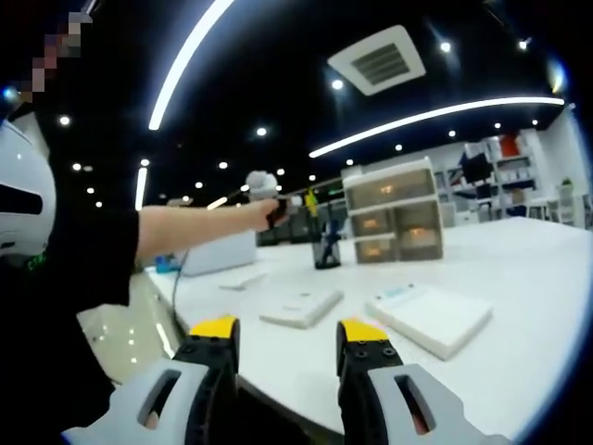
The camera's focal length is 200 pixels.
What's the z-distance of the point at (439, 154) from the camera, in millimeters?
approx. 3714 mm
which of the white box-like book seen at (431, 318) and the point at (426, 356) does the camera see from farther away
the white box-like book seen at (431, 318)
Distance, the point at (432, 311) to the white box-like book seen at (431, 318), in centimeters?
approx. 1.6 cm
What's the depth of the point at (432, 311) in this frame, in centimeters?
approx. 15.0 cm
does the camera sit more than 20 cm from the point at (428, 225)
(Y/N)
Y
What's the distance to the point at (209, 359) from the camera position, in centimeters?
approx. 6.2 cm
